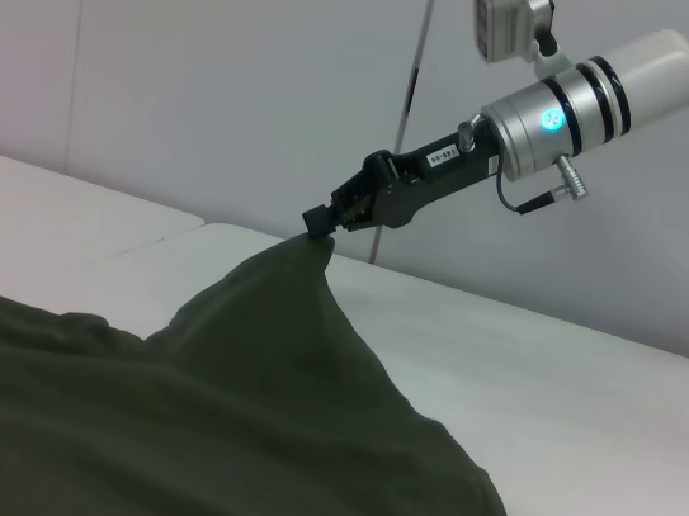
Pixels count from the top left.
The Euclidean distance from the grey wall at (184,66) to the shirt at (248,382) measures 486 millimetres.
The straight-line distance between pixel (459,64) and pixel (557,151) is 286 millimetres.
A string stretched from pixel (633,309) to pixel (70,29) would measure 675 millimetres.
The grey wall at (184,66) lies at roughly 845 millimetres from the camera.
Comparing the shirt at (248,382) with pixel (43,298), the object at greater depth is pixel (43,298).
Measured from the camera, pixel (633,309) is 757 millimetres away.
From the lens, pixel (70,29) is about 876 millimetres away.
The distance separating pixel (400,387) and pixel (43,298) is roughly 262 millimetres.
